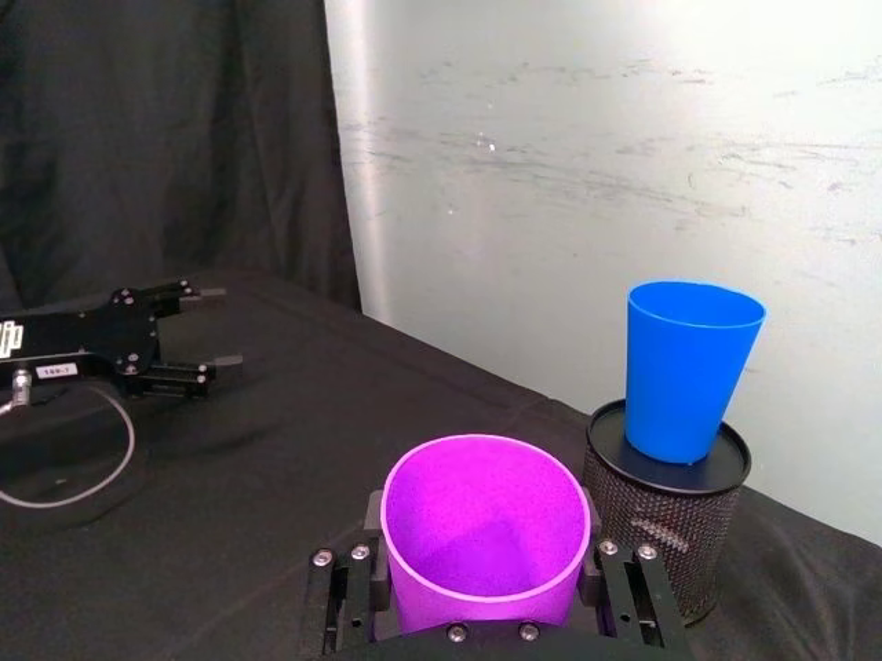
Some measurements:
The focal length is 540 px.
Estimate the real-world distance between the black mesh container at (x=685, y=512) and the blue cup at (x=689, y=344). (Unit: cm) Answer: around 8.4 cm
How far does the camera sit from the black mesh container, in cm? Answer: around 26.1 cm
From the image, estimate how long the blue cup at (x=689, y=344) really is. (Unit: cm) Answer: around 9.5 cm
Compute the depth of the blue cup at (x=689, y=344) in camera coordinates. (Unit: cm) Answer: around 24.4 cm
